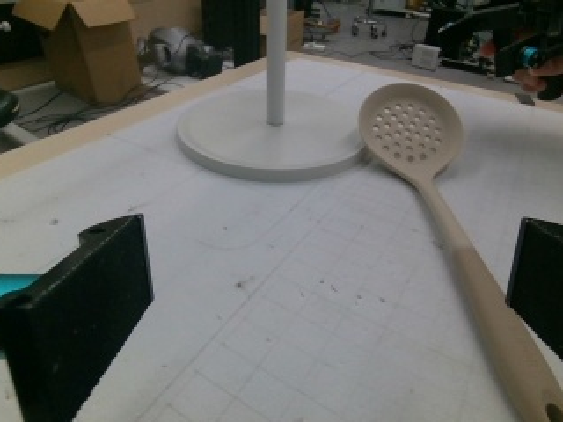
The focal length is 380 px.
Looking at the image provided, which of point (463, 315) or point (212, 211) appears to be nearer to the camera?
point (463, 315)

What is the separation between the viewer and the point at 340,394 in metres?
0.187

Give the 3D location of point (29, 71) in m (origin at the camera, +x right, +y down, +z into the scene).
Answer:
(-1.499, -0.831, 2.286)

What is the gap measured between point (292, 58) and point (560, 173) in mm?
478

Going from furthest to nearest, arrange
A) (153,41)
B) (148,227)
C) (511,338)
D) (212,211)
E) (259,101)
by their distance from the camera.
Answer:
(153,41) → (259,101) → (212,211) → (148,227) → (511,338)

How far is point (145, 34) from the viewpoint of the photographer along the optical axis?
2.767 m

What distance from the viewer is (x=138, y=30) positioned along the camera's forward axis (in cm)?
272.4

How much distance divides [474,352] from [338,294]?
82 mm

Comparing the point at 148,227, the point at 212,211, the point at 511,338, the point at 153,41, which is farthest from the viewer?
the point at 153,41

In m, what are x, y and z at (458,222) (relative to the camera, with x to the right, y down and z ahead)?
(0.137, 0.009, 0.292)

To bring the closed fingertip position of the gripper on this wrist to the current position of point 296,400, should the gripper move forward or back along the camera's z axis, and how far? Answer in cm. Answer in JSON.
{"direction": "forward", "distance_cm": 7.1}

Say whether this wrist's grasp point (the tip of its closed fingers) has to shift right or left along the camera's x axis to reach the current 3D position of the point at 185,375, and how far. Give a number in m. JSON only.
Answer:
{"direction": "left", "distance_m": 0.061}

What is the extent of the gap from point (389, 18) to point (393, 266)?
4.975m

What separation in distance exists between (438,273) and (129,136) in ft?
1.098

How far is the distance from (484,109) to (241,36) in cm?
153.7

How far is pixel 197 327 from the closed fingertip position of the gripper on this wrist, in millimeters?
132

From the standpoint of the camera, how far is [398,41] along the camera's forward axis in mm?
3815

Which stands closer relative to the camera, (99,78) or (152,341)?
(152,341)

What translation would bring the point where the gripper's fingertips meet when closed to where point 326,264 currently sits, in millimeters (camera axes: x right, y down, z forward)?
(18, 29, 148)

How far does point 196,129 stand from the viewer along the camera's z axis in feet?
1.310

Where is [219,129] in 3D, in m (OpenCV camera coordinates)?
(-0.065, -0.086, 0.402)

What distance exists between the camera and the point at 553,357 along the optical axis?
0.206 m

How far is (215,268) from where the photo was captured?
25.5 cm

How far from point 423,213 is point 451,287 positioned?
0.083 m

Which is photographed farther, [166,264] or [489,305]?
[166,264]

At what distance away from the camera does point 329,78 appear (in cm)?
60.8

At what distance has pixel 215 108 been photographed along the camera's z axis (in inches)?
17.63
